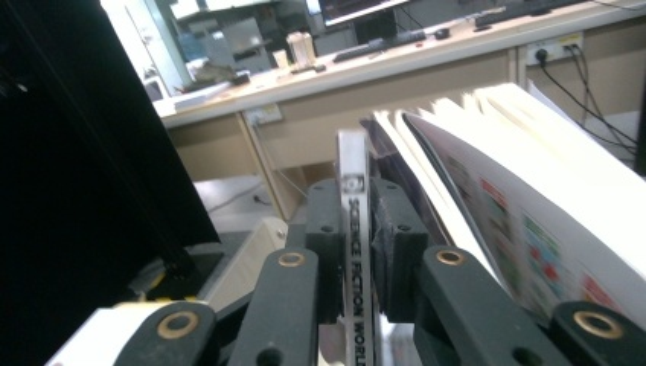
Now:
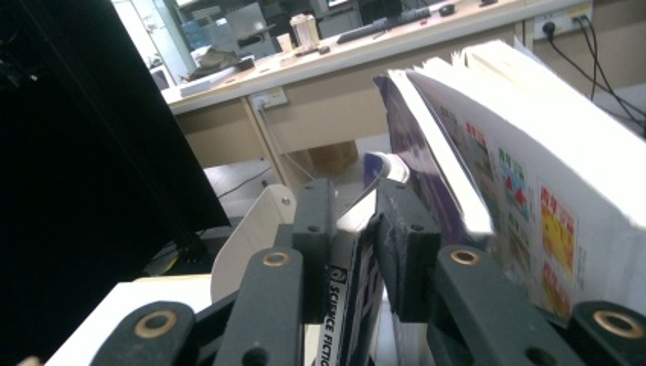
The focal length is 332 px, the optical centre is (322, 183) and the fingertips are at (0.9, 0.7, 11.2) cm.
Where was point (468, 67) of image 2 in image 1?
[483, 114]
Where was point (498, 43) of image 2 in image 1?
[513, 87]
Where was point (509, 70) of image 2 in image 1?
[530, 122]
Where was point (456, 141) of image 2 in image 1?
[465, 191]
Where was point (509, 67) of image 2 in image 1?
[529, 118]
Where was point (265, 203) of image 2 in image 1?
[260, 236]
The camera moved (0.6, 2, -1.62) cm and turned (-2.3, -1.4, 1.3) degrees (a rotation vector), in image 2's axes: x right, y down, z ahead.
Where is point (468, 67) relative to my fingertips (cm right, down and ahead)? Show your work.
Match in image 1: (483, 114)
Lens distortion: small
Corrected for the turn = (483, 114) rotated by (2.3, 1.4, -1.3) degrees = (493, 95)
Parallax in y = 95 − 67 = 28 px
Pixels from centre = 95 − 183 = -88 px
Depth = (focal length × move down − pixels from centre × move ahead) / parallax = (332 × 2 − (-88) × (-1.62)) / 28 = (664 − 142.56) / 28 = 521.44 / 28 = 18.6 cm
Right of the camera = (x − centre x) × depth / focal length = (468 − 322) × 18.6 / 332 = 8.2 cm
Down from the camera = (y − centre y) × depth / focal length = (67 − 183) × 18.6 / 332 = -6.5 cm
Offset = (right, down, depth) − fingertips = (8.2, -6.5, 18.6) − (0.9, 0.7, 11.2) = (7.3, -7.2, 7.4) cm
Between the fingers? no
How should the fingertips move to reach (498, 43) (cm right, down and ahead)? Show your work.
Match in image 1: (513, 87)
Lens distortion: small
Corrected for the turn = (513, 87) rotated by (2.3, 1.4, -1.3) degrees = (524, 66)
Parallax in x = 524 − 498 = 26 px
Pixels from centre = 524 − 322 = 202 px
Depth = (focal length × move right − pixels from centre × move ahead) / parallax = (332 × 0.6 − 202 × (-1.62)) / 26 = (199.2 − (-327.24)) / 26 = 526.44 / 26 = 20.2 cm
Right of the camera = (x − centre x) × depth / focal length = (498 − 322) × 20.2 / 332 = 10.7 cm
Down from the camera = (y − centre y) × depth / focal length = (43 − 183) × 20.2 / 332 = -8.5 cm
Offset = (right, down, depth) − fingertips = (10.7, -8.5, 20.2) − (0.9, 0.7, 11.2) = (9.8, -9.2, 9.0) cm
Between the fingers? no
